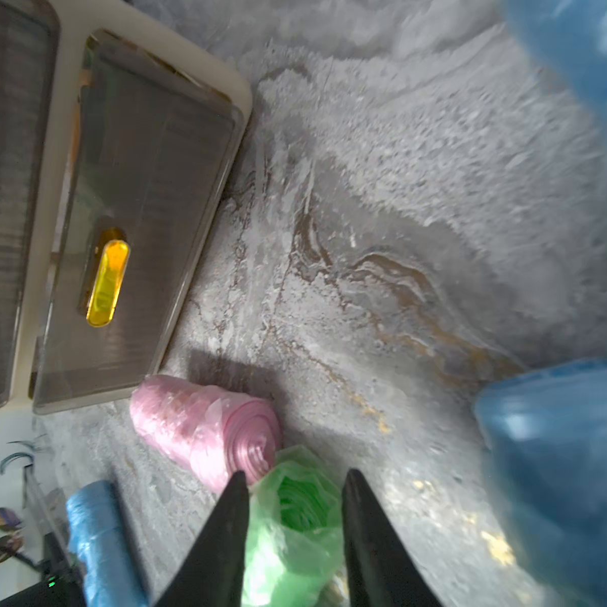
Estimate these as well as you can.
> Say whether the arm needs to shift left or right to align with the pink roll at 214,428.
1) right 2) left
2
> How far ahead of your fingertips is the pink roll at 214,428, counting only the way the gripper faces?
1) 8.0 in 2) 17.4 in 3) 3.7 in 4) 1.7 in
4
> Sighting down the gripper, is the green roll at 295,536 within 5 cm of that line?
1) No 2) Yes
2
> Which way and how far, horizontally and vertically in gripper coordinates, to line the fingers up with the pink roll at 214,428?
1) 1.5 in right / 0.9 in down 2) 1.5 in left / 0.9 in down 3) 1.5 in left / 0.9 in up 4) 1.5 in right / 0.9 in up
2
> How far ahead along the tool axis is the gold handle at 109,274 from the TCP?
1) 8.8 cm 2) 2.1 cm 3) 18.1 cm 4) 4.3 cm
1
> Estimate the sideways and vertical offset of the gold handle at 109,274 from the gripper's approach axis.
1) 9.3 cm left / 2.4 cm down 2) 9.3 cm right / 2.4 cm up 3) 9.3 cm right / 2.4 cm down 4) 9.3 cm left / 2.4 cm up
4
